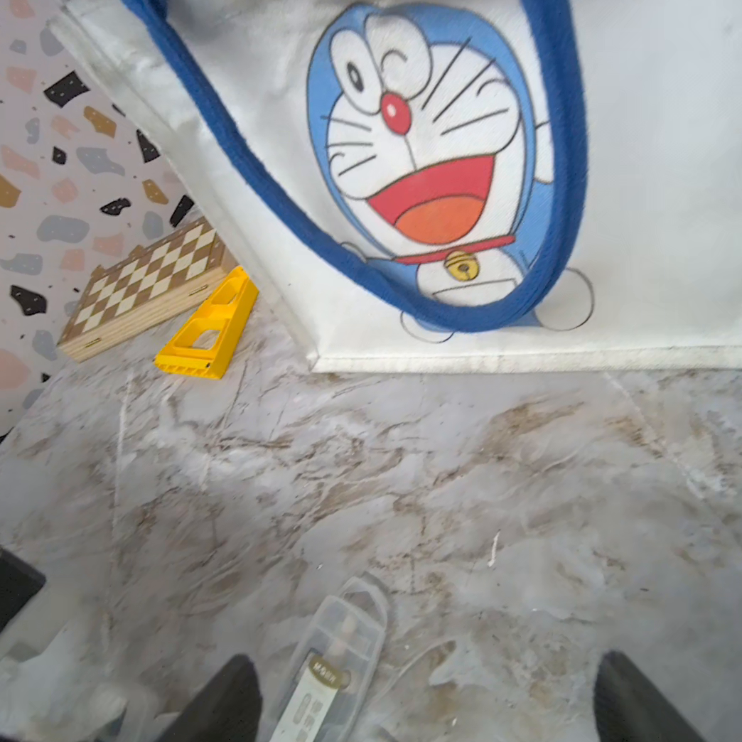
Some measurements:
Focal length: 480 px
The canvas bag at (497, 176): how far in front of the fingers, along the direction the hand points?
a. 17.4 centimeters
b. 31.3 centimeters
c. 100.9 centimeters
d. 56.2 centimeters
a
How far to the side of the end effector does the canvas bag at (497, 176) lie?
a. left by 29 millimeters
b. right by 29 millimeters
b
